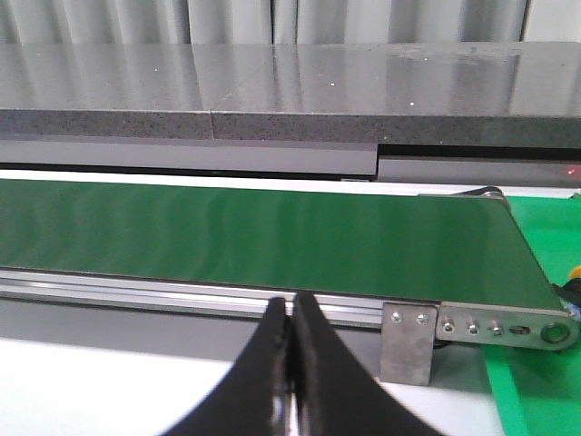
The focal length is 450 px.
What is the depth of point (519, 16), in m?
1.099
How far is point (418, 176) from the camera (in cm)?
61.8
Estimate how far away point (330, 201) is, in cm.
41.6
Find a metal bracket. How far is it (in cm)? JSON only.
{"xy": [408, 326], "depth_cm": 29.4}
